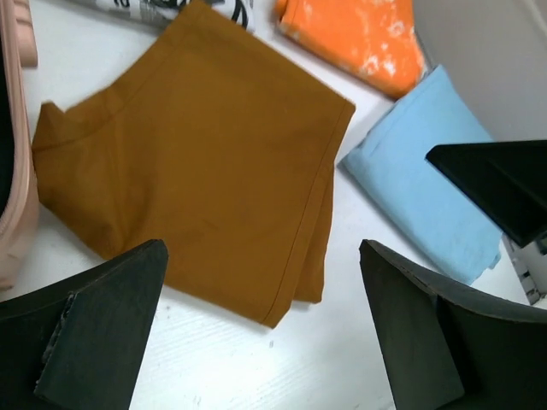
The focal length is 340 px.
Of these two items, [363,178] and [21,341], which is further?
[363,178]

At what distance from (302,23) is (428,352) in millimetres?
475

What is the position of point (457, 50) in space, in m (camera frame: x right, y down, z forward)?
(0.352, -0.308, 0.640)

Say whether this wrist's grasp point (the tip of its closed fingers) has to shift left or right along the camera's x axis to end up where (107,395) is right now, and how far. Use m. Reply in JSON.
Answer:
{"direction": "left", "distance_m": 0.045}

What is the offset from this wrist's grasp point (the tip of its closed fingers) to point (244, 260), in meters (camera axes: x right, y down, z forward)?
(-0.024, 0.033, 0.177)

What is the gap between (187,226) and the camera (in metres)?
0.307

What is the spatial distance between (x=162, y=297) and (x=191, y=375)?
75 mm

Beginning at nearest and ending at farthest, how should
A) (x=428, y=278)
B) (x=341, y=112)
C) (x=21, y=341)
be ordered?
(x=21, y=341) < (x=428, y=278) < (x=341, y=112)

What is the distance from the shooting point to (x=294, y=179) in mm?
371

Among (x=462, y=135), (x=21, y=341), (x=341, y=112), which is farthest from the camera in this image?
(x=462, y=135)

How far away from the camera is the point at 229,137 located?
1.143 ft

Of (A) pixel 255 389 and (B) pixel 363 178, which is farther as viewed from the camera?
(B) pixel 363 178

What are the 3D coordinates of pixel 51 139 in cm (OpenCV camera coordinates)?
(-17.8, -5.6, 26.3)

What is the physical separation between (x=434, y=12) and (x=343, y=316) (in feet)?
2.077

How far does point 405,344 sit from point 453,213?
1.442ft

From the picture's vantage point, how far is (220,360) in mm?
317

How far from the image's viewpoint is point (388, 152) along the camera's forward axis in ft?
1.473

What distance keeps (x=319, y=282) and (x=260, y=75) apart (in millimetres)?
238

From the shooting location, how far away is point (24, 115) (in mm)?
204

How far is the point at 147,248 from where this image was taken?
0.132 m

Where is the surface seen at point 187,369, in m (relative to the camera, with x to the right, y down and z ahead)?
(-0.080, 0.145, 0.302)

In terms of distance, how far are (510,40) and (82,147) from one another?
680 mm

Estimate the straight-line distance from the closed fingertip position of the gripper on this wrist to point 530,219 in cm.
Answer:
16.6

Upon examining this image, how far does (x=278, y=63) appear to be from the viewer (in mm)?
384

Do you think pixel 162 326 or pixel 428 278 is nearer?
pixel 428 278

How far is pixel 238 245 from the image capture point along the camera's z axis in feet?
1.072

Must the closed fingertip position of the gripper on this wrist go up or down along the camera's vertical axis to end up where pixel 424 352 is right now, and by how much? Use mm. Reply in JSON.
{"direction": "down", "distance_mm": 21}
